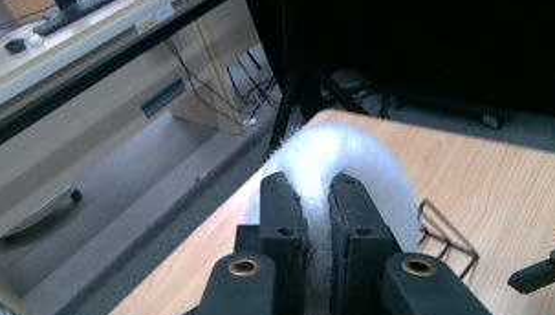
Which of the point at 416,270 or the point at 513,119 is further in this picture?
the point at 513,119

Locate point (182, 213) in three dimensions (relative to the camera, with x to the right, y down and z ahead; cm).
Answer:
(-38.9, 22.9, 160.1)

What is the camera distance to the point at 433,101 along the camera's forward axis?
63.41 inches

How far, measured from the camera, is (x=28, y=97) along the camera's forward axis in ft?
4.069

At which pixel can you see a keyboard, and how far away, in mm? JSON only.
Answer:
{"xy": [81, 4], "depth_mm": 1576}

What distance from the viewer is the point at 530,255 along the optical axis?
446 millimetres

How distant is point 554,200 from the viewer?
495 millimetres

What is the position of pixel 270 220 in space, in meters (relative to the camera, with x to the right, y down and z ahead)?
(-0.002, 0.013, 0.084)

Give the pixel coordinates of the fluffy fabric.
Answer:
(341, 158)

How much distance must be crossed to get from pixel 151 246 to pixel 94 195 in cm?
56.8

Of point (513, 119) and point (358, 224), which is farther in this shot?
point (513, 119)

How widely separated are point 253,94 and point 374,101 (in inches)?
26.64

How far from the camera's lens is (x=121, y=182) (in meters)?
1.895

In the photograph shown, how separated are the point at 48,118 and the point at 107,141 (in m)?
0.222

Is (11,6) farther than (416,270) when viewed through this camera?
Yes

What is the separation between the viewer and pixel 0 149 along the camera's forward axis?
1223mm

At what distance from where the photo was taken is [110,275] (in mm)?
1440

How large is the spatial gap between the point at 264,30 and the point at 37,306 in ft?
4.531

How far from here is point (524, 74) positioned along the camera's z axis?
1.336 m
